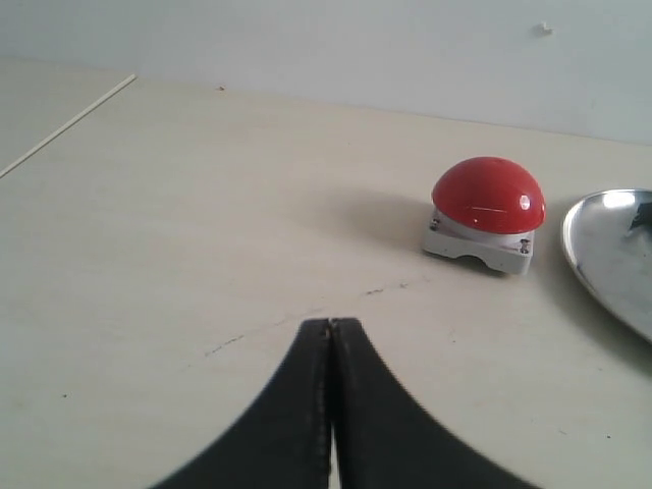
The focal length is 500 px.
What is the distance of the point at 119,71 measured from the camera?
0.715 metres

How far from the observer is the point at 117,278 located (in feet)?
1.243

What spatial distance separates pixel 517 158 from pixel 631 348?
285 millimetres

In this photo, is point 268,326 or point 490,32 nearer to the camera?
point 268,326

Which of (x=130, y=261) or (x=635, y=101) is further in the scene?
(x=635, y=101)

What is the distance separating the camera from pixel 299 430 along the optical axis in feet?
0.236

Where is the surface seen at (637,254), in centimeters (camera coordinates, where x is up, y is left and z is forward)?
(-2.8, -27.8, 45.0)

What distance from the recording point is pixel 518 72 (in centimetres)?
62.6

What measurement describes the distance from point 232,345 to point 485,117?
1.589ft

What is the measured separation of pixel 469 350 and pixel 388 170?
0.813ft

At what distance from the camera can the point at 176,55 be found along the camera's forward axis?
0.686 meters

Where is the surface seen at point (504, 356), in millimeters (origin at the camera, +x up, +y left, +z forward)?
(-92, -124, 345)

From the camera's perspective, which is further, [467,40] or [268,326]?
[467,40]

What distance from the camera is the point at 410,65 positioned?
64.2 centimetres

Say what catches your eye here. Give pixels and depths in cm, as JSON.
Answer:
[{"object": "plate", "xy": [606, 256], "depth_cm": 44.2}, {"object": "red button", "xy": [488, 197], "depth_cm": 39.8}]

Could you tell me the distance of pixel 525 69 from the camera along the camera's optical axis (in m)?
0.623

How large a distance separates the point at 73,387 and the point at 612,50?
25.29 inches

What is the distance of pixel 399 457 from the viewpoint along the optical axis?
6.4 cm
